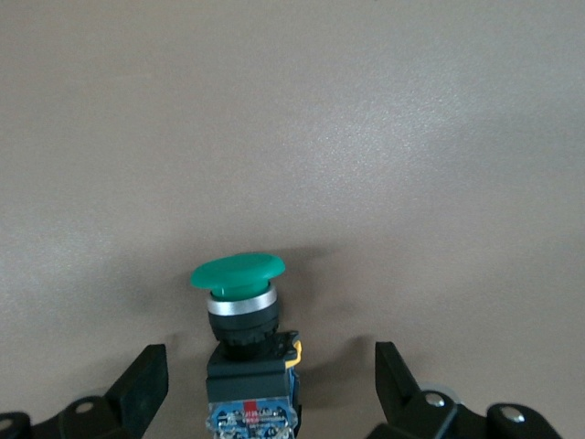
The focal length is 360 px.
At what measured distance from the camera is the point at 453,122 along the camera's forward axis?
0.155 metres

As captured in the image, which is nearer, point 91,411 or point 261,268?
point 91,411

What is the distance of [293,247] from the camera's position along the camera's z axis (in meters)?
0.160

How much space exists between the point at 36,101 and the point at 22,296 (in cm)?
9.3

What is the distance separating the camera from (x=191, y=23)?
16.0cm

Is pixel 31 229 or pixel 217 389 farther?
pixel 31 229

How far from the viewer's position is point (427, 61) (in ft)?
0.508

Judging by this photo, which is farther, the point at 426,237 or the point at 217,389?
the point at 426,237

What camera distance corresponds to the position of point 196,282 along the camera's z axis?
5.57 inches

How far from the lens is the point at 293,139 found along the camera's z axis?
0.521ft

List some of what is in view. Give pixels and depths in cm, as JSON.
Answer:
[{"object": "button", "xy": [239, 302], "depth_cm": 13.8}]

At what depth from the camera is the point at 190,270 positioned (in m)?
0.163

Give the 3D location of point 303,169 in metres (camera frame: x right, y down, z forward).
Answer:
(0.004, -0.023, 0.159)

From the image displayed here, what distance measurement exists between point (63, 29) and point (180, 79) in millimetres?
60

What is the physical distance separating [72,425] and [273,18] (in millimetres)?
167

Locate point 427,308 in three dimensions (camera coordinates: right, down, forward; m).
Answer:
(0.060, 0.039, 0.158)

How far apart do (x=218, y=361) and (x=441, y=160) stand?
0.127 metres

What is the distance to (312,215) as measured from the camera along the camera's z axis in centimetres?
16.0
